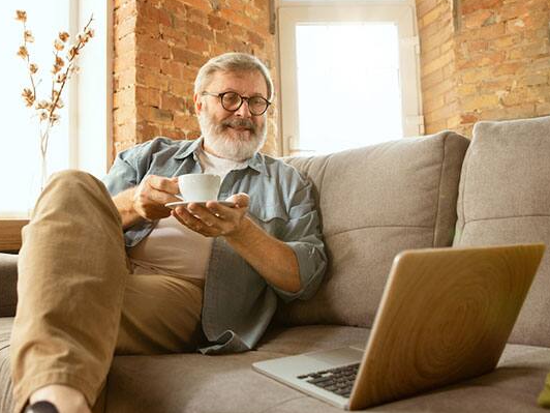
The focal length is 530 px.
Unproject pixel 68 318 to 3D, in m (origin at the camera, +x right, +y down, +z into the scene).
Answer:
(-0.32, 0.17, 0.80)

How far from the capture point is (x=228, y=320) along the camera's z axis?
119 centimetres

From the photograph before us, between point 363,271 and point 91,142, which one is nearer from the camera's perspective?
point 363,271

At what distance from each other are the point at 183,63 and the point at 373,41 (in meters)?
1.62

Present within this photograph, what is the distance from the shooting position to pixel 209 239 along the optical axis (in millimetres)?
1290

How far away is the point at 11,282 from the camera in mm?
1485

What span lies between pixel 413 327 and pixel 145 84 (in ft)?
7.03

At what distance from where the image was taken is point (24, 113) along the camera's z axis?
8.18 feet

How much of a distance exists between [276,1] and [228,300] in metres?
2.90

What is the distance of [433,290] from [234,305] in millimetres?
625

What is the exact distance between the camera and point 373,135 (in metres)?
3.76

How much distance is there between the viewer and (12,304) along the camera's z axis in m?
1.50

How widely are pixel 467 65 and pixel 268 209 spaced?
2496mm

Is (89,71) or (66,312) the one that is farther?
(89,71)

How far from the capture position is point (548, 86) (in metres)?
3.15

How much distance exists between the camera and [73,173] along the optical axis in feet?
3.35

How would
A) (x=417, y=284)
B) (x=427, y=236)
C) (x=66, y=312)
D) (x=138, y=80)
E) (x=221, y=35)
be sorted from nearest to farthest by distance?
(x=417, y=284) < (x=66, y=312) < (x=427, y=236) < (x=138, y=80) < (x=221, y=35)

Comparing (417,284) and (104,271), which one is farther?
(104,271)

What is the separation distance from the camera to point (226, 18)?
301cm

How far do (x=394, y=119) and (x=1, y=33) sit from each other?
98.8 inches

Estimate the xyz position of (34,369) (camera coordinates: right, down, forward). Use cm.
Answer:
(-34, 23, 73)

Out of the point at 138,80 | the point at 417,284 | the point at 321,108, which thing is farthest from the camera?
the point at 321,108

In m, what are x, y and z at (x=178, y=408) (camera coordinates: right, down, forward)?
(-0.15, 0.31, 0.81)
